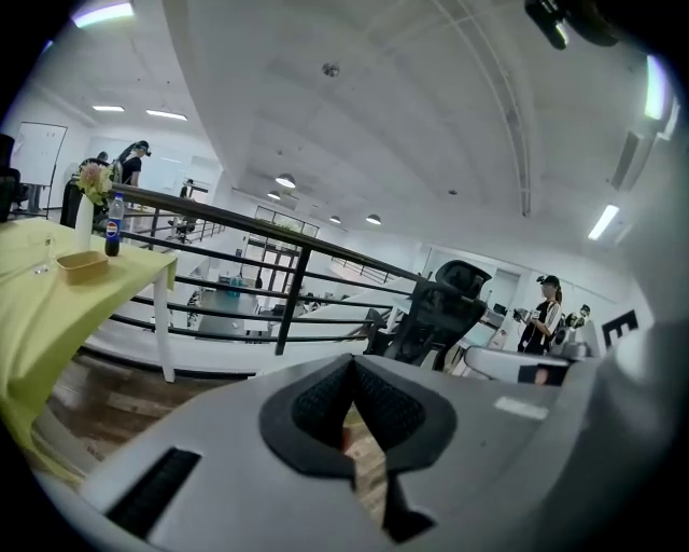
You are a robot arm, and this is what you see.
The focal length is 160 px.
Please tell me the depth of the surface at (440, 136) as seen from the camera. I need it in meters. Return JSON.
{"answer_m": 2.18}

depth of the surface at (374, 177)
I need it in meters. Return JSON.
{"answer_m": 4.30}

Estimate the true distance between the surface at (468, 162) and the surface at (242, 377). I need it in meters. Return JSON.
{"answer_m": 4.64}

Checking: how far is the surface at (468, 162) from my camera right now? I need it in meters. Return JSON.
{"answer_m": 2.45}

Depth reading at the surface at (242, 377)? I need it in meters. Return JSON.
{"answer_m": 0.87}

